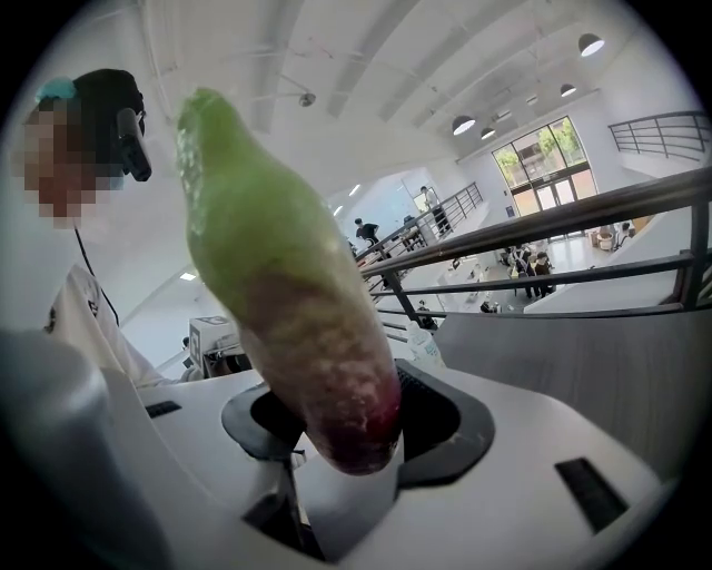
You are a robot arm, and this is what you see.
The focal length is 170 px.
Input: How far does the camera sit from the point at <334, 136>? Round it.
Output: Depth: 2.76 metres.
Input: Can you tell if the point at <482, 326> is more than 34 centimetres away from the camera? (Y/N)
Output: Y.
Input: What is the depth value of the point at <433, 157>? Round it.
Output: Depth: 4.35 metres.
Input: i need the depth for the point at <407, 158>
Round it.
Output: 3.80 metres, roughly.
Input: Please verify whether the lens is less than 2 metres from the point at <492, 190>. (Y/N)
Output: N.
